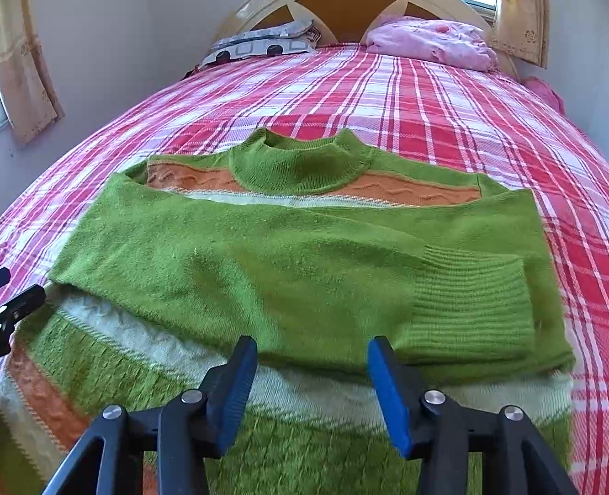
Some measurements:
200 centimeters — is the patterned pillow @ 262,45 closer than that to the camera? yep
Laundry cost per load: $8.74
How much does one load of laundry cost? One load of laundry costs $8.74.
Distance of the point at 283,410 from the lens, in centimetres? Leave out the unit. 11.2
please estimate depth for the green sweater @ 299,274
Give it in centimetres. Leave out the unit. 15.5
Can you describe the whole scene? A green knit sweater with orange and white bands lies partly folded on a bed with a red and white plaid cover. Pillows rest at the far end near a curved headboard, and curtains hang on both sides. Dark gripper jaws with blue inner pads reach in from the bottom of the view.
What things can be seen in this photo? Sweater, bed, plaid cover, pillows, headboard, curtains, gripper jaws
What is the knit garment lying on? On the plaid bed cover
